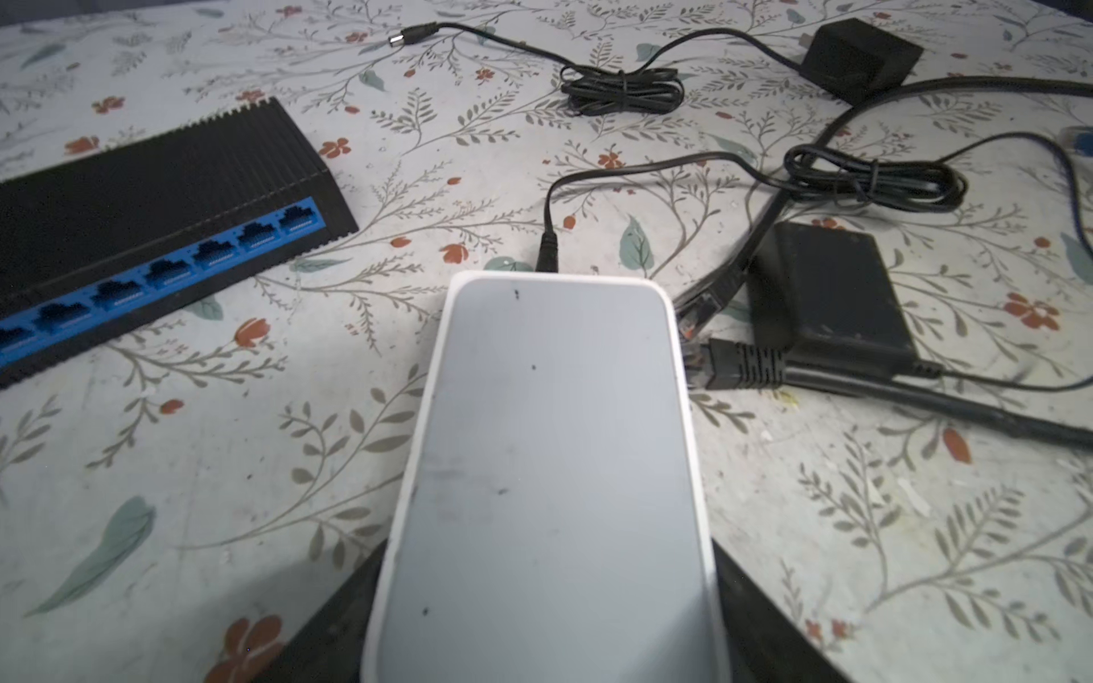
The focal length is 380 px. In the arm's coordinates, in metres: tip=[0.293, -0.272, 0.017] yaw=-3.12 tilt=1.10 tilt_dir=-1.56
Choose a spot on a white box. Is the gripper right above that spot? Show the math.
White box: pixel (550, 443)
Going straight down, the gripper lands at: (543, 563)
Error right in the image ~ 0.000 m
Error up in the image ~ 0.021 m
Image right, in the arm's axes = (cos(yaw), sin(yaw)) = (cos(-3.12), sin(-3.12)) = (-1.000, -0.022)
Image up, in the arm's axes = (-sin(yaw), cos(yaw)) = (0.022, -1.000)
Move = error right * image right + error up * image up = 0.000 * (-1.000, -0.022) + 0.021 * (0.022, -1.000) = (0.000, -0.021) m
New position = tip + move = (0.293, -0.272) + (0.000, -0.021) = (0.293, -0.293) m
Length of the move = sqrt(0.000**2 + (-0.021)**2) = 0.021 m
Lined up (within 0.02 m)? 0.021 >= 0.02, so no
